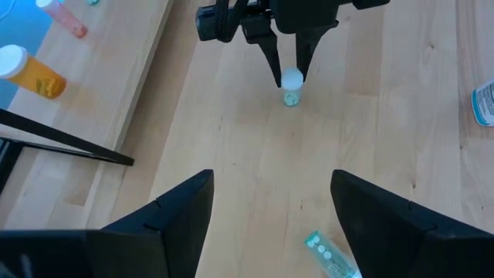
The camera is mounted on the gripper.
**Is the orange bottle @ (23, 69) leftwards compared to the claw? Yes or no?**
yes

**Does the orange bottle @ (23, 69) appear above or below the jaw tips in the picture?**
above

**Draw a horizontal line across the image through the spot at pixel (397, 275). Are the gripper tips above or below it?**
above

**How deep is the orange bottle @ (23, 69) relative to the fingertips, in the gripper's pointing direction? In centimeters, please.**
22.3 centimetres

